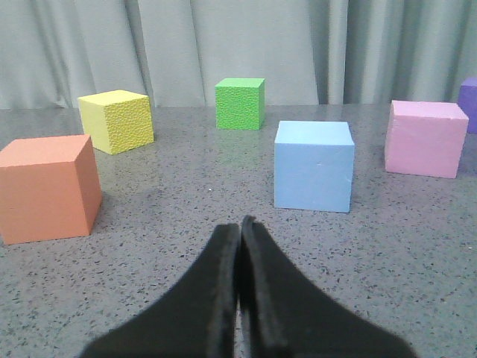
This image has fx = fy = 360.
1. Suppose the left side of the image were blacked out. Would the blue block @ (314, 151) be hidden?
no
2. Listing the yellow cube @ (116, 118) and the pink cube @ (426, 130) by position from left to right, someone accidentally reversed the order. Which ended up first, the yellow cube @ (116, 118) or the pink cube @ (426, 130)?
the pink cube
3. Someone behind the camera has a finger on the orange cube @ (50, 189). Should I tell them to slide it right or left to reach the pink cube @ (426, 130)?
right
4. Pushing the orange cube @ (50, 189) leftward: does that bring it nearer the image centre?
no
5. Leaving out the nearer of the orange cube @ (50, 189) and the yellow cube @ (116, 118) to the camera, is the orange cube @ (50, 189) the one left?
no
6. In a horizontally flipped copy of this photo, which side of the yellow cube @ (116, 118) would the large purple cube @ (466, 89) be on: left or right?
left
